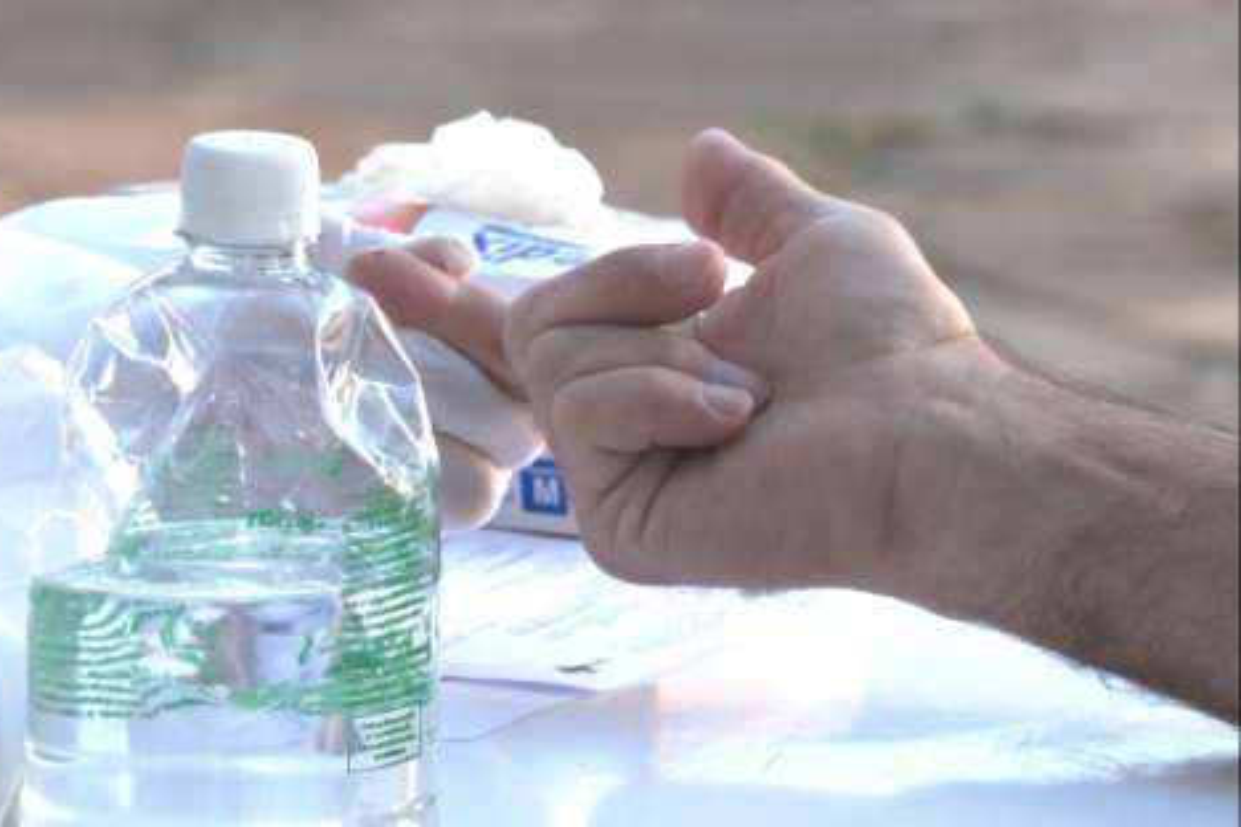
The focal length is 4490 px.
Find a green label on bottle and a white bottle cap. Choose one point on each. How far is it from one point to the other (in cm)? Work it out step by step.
Green label on bottle: pixel (253, 637), depth: about 94.2 cm
White bottle cap: pixel (250, 189), depth: about 91.3 cm
Offset across the image: about 9.3 cm
Depth offset = 94.2 - 91.3 = 2.9 cm
Total distance = sqrt(offset across the image^2 + depth offset^2) = sqrt(9.3^2 + 2.9^2) = 9.7 cm
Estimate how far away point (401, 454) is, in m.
0.990
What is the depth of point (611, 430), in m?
1.081
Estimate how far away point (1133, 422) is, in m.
1.045
